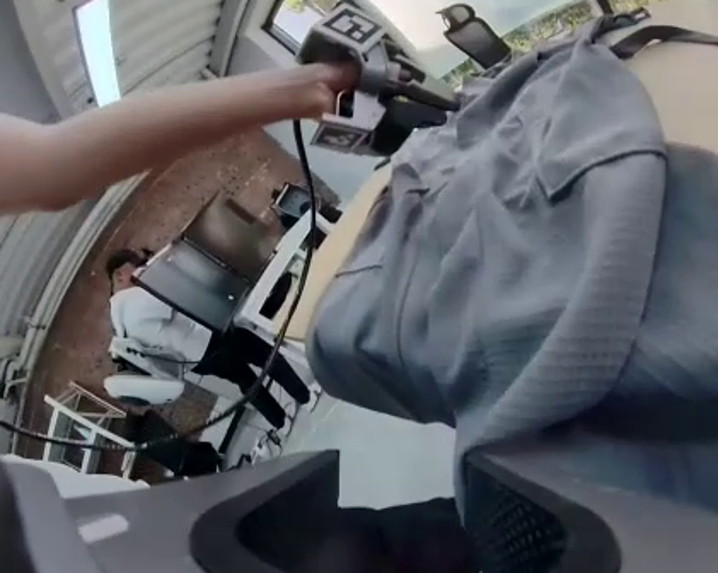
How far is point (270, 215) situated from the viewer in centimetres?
328.3

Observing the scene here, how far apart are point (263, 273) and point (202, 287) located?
14.86 inches

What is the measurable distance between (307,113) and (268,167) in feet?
11.531

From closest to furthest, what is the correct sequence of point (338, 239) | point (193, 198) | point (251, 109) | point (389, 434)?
point (251, 109)
point (338, 239)
point (389, 434)
point (193, 198)

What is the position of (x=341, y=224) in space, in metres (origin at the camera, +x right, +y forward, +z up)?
(-0.042, 0.626, 0.150)

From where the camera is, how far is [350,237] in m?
0.516

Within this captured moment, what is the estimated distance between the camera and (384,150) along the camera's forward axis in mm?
327

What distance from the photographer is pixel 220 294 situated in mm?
1166

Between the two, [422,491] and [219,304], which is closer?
[422,491]

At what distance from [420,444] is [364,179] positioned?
10.205 ft

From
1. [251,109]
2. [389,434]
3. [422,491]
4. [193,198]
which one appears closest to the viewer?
[251,109]

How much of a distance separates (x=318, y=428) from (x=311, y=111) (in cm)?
166.4

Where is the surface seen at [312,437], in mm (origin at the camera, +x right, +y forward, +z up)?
(-327, 1488, -957)

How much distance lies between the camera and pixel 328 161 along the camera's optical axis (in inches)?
129.13

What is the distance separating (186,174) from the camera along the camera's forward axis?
2.789 metres

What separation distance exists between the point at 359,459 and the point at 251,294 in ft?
3.340

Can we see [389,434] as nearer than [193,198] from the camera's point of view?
Yes

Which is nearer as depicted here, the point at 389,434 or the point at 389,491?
the point at 389,491

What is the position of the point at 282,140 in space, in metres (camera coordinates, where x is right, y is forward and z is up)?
(-1.058, 3.324, 1.957)

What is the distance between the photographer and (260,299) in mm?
1310

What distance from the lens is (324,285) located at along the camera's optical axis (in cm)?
46.3

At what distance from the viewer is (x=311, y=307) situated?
0.451 m

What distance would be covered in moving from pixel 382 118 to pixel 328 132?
78mm
